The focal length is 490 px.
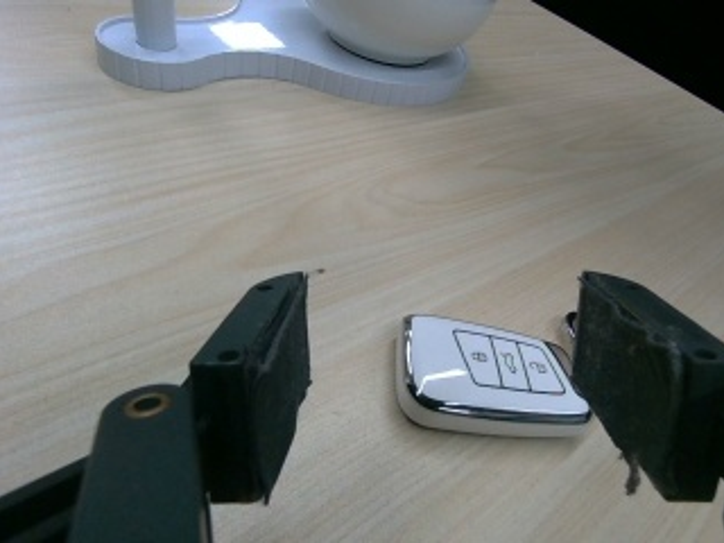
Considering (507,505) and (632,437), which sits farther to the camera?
(507,505)

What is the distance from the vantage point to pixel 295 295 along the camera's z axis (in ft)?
0.306

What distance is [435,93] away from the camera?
0.321 m

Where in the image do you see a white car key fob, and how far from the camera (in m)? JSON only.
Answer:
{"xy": [489, 376], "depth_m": 0.160}

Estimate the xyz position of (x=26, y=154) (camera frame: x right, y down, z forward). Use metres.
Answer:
(-0.136, -0.048, 0.211)

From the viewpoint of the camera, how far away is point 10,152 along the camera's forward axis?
209mm

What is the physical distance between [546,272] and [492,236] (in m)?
0.032

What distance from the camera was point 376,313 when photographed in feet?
0.619

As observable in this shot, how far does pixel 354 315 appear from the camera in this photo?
0.610 feet

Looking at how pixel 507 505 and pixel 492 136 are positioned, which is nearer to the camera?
pixel 507 505

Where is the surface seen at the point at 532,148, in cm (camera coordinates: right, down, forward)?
(11.3, -8.2, 31.6)

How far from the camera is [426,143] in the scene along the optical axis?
0.288m

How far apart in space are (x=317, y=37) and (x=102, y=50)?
12.6 centimetres

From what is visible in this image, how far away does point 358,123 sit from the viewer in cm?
28.8

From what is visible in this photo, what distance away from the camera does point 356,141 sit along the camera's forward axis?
0.272m

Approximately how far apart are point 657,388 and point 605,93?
1.414 ft

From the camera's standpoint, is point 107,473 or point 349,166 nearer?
point 107,473

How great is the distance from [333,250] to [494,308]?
72 millimetres
